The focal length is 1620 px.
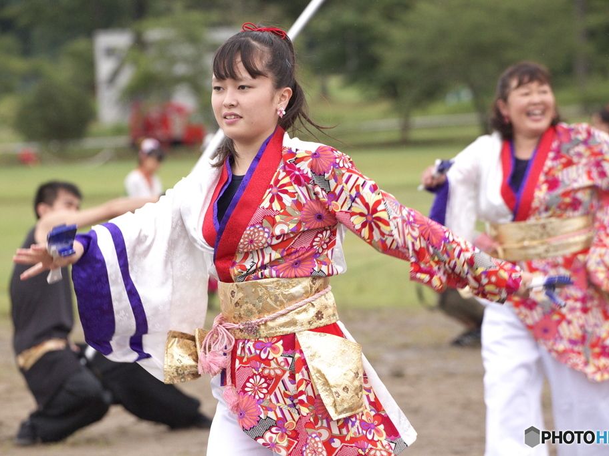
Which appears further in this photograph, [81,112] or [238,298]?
[81,112]

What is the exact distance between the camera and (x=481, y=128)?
5161cm

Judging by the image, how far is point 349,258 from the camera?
22.3 meters

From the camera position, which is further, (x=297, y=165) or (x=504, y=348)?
(x=504, y=348)

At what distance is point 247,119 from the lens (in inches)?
190

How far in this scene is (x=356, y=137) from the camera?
153ft

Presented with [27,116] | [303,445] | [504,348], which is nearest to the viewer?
[303,445]

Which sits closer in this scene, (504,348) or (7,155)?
(504,348)

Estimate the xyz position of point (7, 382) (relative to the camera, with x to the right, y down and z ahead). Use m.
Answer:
(-2.13, 1.11, 11.63)

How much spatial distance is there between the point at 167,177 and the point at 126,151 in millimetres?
16103

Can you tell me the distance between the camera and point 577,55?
52563 mm

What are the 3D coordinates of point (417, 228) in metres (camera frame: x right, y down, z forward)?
(0.34, 0.00, 4.83)

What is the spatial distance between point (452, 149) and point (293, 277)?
36.1 meters

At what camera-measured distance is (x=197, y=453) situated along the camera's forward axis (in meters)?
8.47

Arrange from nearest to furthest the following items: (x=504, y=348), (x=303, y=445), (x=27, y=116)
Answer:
(x=303, y=445) < (x=504, y=348) < (x=27, y=116)

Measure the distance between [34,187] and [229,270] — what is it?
40.9 m

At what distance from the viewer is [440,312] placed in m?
14.5

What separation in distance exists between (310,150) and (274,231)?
11.5 inches

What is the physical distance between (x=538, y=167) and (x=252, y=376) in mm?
2711

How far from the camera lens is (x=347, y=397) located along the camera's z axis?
4.67 metres

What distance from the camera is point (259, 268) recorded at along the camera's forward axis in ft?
15.8

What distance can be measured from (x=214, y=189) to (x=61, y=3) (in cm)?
5005

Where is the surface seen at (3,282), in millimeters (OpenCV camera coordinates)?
(-3719, 668, 20018)
